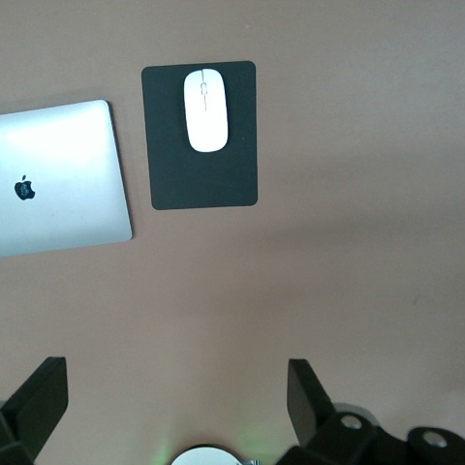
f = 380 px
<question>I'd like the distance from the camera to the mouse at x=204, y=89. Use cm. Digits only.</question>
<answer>52.2</answer>
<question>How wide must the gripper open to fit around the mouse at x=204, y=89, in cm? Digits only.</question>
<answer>5.8</answer>
